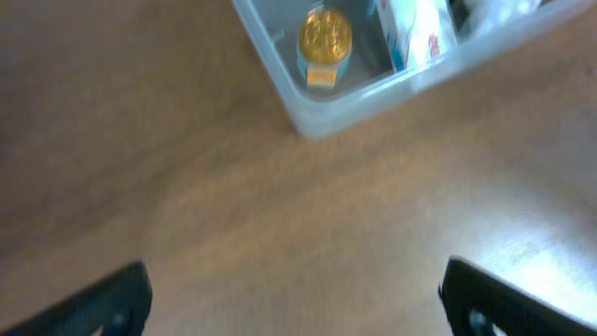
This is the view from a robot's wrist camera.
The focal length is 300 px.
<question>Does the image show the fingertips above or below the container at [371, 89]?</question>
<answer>below</answer>
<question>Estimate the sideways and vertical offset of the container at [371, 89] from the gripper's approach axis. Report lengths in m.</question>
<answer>right: 0.043 meters and up: 0.036 meters</answer>
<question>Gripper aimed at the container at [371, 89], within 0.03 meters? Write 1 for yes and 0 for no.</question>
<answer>0</answer>
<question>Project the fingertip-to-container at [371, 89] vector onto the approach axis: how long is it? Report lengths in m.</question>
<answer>0.109 meters</answer>
